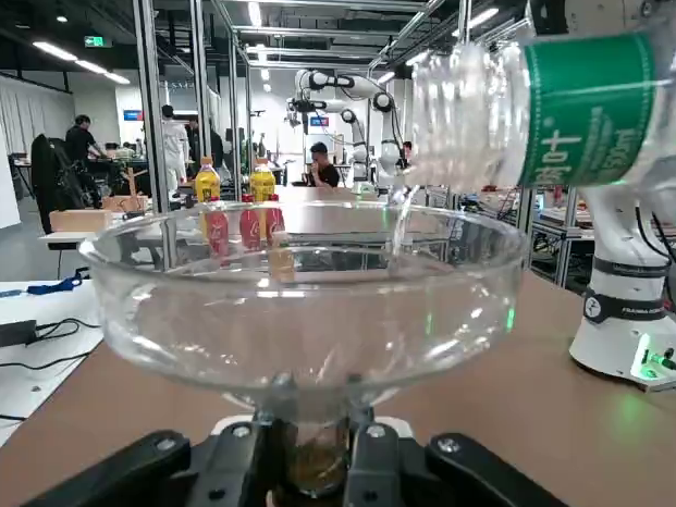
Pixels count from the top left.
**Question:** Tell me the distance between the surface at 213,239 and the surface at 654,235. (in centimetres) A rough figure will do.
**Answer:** Estimated: 80 centimetres.

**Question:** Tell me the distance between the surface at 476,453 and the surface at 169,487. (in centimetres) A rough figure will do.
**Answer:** Estimated: 7 centimetres.

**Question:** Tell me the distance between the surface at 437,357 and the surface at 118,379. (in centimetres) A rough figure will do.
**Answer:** Estimated: 78 centimetres.

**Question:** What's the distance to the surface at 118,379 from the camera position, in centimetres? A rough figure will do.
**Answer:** The depth is 73 centimetres.

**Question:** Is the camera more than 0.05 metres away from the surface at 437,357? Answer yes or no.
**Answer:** yes

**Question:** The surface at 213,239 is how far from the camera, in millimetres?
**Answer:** 175 millimetres from the camera.

